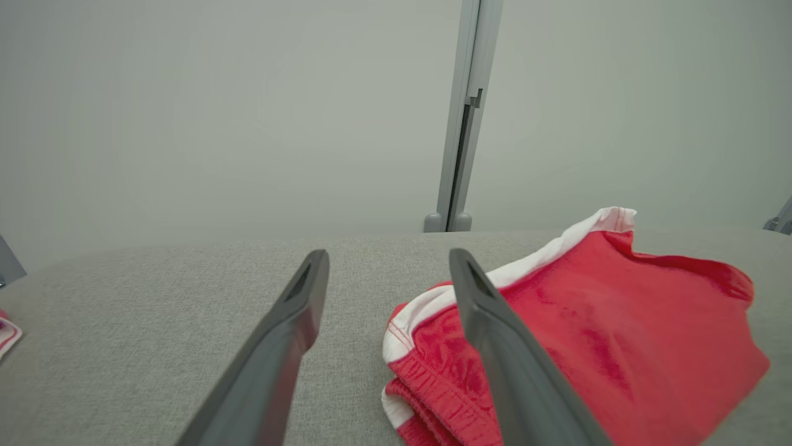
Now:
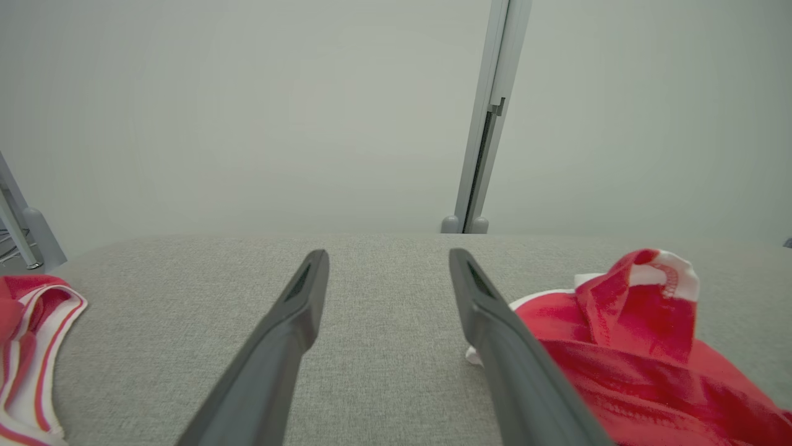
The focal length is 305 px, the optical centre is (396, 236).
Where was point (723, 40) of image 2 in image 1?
[700, 23]
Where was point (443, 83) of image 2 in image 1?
[418, 75]
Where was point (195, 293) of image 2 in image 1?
[144, 315]
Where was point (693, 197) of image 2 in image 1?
[674, 184]
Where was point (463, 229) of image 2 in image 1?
[446, 227]
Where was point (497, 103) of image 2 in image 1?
[475, 94]
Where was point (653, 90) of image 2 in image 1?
[632, 76]
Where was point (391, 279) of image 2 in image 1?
[364, 287]
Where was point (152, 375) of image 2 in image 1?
[86, 416]
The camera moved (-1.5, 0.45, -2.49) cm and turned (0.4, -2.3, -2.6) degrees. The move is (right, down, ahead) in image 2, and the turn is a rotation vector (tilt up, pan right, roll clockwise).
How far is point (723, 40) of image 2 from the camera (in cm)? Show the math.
Same point in image 1: (700, 23)
Lens distortion: too large to triangulate
Estimated depth ≈ 55.5 cm
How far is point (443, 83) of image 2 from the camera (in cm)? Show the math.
Same point in image 1: (418, 75)
Lens distortion: small
Without the rotation = (418, 75) rotated by (-0.4, 2.3, 2.6) degrees = (437, 78)
Disparity in x = 437 − 443 = -6 px, too small to triangulate
Estimated depth ≈ 58.0 cm
